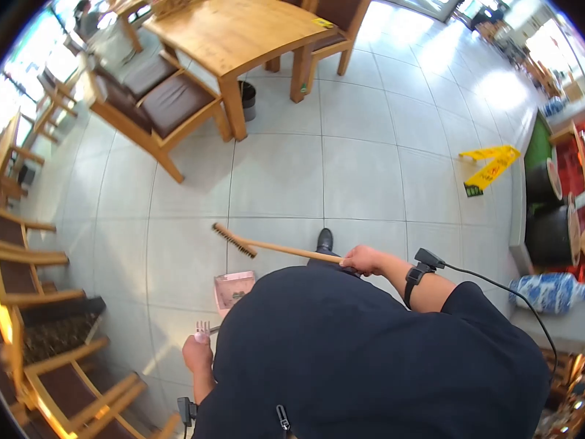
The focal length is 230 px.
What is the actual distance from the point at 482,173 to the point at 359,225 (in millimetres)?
1308

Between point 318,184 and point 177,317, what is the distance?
1.276 meters

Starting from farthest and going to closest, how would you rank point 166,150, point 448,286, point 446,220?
point 446,220 > point 166,150 > point 448,286

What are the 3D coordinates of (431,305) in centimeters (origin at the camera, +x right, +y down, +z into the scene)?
(25.7, 15.4, 33.3)

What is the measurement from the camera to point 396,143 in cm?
160.8

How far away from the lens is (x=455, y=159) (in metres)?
1.652

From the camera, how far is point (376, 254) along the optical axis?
484 mm

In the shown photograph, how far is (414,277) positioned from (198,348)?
1.741ft

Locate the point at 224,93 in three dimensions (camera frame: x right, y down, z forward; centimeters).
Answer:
(-33.6, -62.7, 94.7)

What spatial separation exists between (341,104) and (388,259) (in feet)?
5.066

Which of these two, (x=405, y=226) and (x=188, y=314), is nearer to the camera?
(x=188, y=314)

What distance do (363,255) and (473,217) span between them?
1783 millimetres

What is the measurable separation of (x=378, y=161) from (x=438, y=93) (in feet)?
4.451

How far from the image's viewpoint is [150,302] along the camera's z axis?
1.241 m

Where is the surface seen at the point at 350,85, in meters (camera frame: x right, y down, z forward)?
(0.490, -1.194, 1.676)

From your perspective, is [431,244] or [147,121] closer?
[147,121]

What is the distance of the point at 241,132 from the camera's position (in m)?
1.387

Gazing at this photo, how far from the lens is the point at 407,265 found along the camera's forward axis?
434 millimetres

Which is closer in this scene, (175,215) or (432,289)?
(432,289)

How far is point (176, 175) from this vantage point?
1.297 meters

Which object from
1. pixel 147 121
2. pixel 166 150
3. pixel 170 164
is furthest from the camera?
pixel 170 164

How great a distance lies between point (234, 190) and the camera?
4.697 feet

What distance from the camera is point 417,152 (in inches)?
63.34
